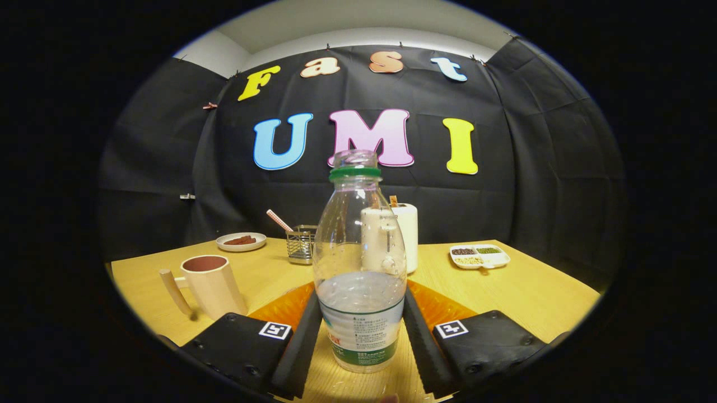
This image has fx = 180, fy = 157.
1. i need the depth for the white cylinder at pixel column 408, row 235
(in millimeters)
about 351 millimetres
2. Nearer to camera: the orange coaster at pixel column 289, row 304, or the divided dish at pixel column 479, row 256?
the orange coaster
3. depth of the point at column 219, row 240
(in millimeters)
about 528 millimetres
